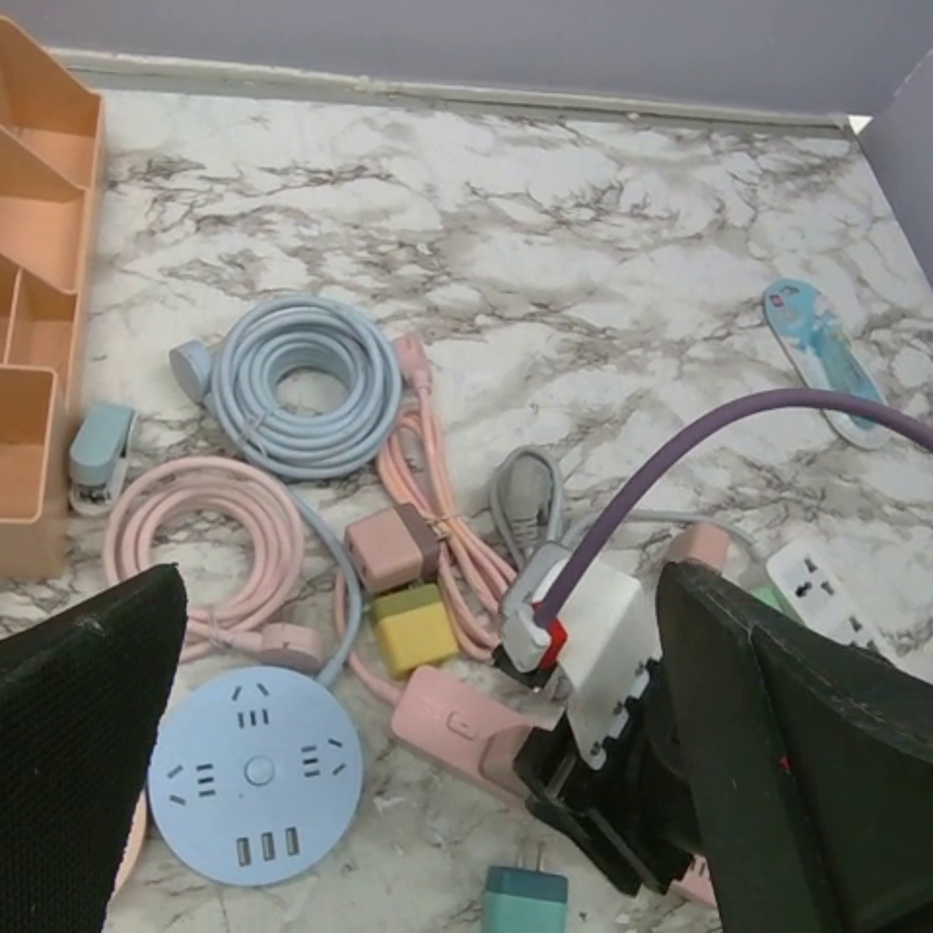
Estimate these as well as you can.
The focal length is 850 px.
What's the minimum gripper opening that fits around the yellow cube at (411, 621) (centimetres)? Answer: approximately 4.3 centimetres
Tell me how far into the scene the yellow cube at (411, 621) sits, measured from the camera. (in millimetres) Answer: approximately 489 millimetres
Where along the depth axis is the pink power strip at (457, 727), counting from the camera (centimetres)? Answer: approximately 46.8 centimetres
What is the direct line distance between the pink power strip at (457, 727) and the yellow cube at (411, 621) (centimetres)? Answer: approximately 6.6 centimetres
